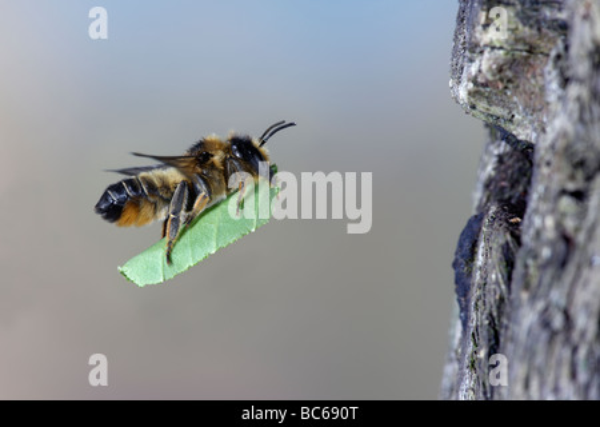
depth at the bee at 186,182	6.7 cm
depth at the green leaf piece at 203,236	6.5 cm
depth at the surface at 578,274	4.6 cm
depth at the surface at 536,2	5.1 cm
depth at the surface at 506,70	5.3 cm
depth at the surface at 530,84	5.2 cm
